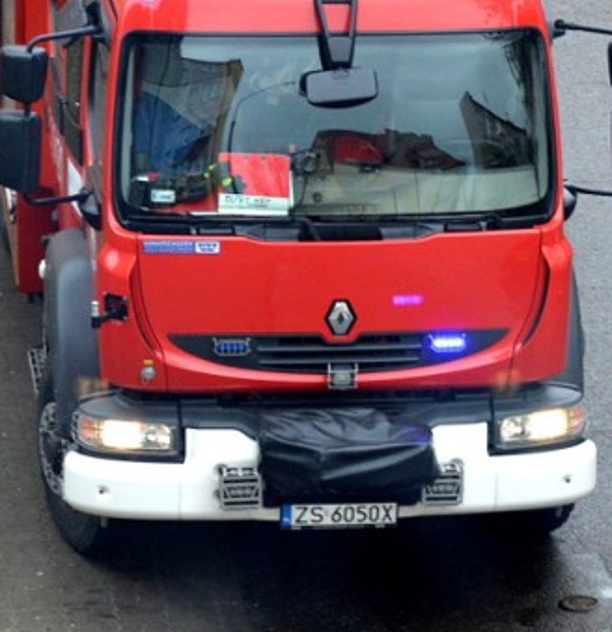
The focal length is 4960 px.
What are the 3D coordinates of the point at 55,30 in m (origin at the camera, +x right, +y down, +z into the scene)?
(-1.11, -1.26, 21.87)

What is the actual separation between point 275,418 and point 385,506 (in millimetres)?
557

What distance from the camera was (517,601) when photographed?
21.1m

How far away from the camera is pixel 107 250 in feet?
63.6

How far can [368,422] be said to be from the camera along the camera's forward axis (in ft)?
64.5

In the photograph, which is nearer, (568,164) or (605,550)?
(605,550)

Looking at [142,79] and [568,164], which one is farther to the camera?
[568,164]

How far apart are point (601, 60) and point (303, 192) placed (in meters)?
11.7

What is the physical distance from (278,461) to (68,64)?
272 centimetres

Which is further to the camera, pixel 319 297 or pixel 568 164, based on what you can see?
pixel 568 164

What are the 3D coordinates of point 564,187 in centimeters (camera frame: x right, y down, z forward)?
(107, -53, 2059)

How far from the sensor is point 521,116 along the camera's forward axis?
64.2ft

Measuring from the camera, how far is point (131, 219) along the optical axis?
19203 millimetres

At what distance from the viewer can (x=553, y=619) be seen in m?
20.9

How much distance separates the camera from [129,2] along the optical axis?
18959 mm

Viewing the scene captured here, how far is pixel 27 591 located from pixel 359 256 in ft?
8.65

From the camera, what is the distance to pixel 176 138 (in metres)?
19.1

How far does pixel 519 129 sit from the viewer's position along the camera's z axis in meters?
19.5

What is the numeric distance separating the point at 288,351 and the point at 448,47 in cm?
137

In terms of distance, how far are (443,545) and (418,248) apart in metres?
3.06

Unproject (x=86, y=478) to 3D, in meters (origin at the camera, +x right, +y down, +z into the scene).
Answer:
(-0.86, 0.64, 19.55)
